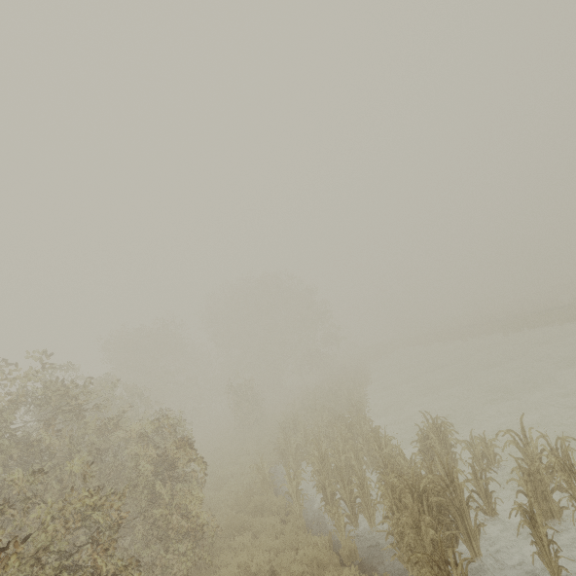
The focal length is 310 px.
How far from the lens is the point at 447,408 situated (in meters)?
17.3

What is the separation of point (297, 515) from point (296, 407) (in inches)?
480

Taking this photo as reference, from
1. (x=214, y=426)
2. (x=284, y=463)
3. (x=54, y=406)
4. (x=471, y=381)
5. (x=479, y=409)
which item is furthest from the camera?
(x=214, y=426)

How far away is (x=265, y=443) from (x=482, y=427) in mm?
11634

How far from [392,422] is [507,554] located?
1155 cm

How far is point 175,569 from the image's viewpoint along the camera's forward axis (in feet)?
24.0

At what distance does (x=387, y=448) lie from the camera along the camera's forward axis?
32.6 ft

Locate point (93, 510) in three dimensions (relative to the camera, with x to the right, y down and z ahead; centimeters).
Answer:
(-322, 370, 511)

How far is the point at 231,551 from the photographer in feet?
28.4

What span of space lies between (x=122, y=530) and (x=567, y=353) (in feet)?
83.7

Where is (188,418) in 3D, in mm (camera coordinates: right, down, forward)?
(-9892, 13006, 30596)

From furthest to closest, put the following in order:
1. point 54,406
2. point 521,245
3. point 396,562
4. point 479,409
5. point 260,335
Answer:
point 521,245, point 260,335, point 479,409, point 54,406, point 396,562

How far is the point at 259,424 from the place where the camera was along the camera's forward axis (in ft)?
77.4

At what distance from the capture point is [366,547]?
7.67 meters

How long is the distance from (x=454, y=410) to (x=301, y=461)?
8849 mm

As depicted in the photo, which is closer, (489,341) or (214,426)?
(214,426)

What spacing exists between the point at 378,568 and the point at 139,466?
19.4 ft

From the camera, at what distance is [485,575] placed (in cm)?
601

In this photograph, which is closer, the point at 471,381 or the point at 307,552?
the point at 307,552

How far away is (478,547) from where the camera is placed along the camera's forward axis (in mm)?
6343

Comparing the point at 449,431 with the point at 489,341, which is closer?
the point at 449,431

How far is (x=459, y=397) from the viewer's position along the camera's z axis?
18.5 metres
